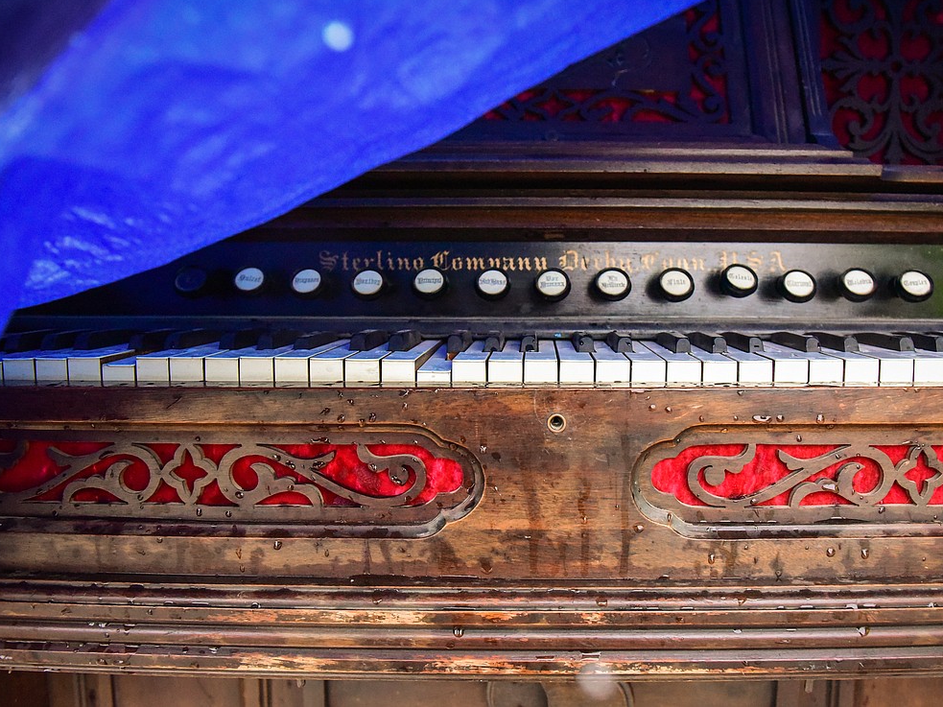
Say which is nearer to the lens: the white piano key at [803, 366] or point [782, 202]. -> the white piano key at [803, 366]
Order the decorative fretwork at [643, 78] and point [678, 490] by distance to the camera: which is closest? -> point [678, 490]
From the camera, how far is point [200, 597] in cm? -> 38.4 centimetres
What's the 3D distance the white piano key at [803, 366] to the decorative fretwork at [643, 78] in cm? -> 29.6 centimetres
